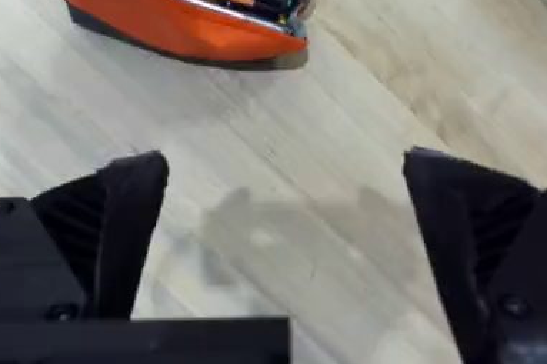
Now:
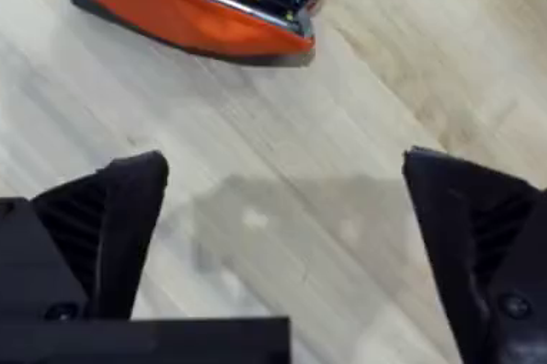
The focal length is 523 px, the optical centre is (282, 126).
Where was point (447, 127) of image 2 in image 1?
[442, 119]
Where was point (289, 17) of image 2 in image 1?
[281, 21]
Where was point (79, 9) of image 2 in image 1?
[79, 27]
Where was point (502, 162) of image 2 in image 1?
[499, 149]
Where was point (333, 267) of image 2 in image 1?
[341, 263]
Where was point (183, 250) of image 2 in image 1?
[193, 254]
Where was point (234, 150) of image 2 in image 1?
[237, 154]
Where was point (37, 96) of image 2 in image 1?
[44, 113]
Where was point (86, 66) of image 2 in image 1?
[89, 81]
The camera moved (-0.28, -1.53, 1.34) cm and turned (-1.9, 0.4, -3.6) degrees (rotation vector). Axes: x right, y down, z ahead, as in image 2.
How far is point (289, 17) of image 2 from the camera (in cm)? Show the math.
In image 1: (281, 21)
Lens distortion: small
Without the rotation = (281, 21) rotated by (1.9, -0.4, 3.6) degrees = (285, 3)
Parallax in y = 3 - 17 = -14 px
Pixels from centre = 3 - 126 = -123 px
Depth = (focal length · move down - pixels from centre · move ahead) / parallax = (523 · (-1.53) - (-123) · 1.34) / (-14) = (-800.19 - (-164.82)) / (-14) = -635.37 / (-14) = 45.4 cm
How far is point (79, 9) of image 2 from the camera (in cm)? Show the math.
In image 1: (79, 27)
Lens distortion: small
Without the rotation = (79, 27) rotated by (1.9, -0.4, 3.6) degrees = (81, -4)
Parallax in y = -4 - 9 = -13 px
Pixels from centre = -4 - 126 = -130 px
Depth = (focal length · move down - pixels from centre · move ahead) / parallax = (523 · (-1.53) - (-130) · 1.34) / (-13) = (-800.19 - (-174.2)) / (-13) = -625.99 / (-13) = 48.2 cm
